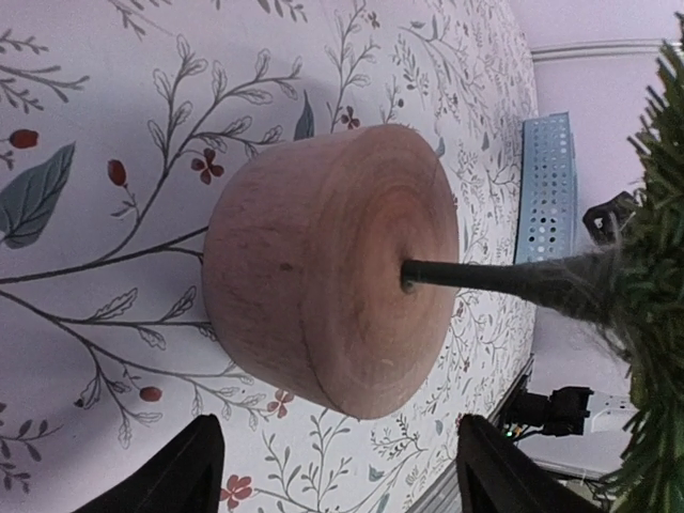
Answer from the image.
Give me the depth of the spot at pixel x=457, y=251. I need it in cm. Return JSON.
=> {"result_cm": 16.6}
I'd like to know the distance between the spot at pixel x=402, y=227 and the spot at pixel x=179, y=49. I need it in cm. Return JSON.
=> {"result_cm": 10.0}
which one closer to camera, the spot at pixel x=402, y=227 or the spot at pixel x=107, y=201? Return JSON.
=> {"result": "spot at pixel x=107, y=201"}
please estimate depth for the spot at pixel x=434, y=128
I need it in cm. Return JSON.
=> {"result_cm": 25.5}
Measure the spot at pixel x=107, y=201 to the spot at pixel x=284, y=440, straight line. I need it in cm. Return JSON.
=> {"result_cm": 12.7}
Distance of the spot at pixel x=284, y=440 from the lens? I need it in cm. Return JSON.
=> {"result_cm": 15.3}
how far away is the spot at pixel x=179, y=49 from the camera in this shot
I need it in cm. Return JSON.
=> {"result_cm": 10.4}
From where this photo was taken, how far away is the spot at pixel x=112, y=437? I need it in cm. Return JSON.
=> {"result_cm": 9.2}
